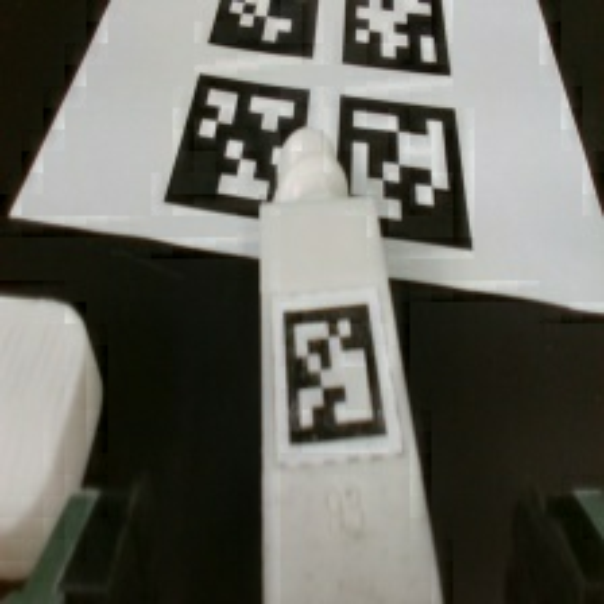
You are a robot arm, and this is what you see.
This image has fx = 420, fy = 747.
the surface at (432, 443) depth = 11.7 centimeters
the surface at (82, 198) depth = 15.2 centimeters
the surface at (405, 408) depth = 8.7 centimeters
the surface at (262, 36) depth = 19.8 centimeters
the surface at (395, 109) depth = 17.8 centimeters
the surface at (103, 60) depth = 18.7 centimeters
